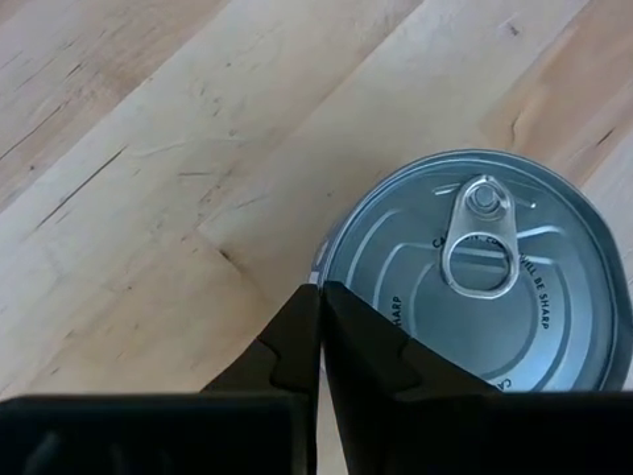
The range from the camera to the spot at pixel (492, 191) is 12.0 centimeters.
The distance between the lens and the spot at pixel (63, 215) is 12.8 centimeters.
The spot at pixel (441, 21) and the can located at (488, 290) sit about 9.6 centimeters from each other.
The can located at (488, 290) lies at roughly 11.8 centimeters from the camera.
From the viewpoint of this photo, the spot at pixel (77, 157) is 12.9 centimeters away.
A string stretched from the spot at pixel (63, 215) to the spot at pixel (492, 191) would measure 12.7 centimeters.
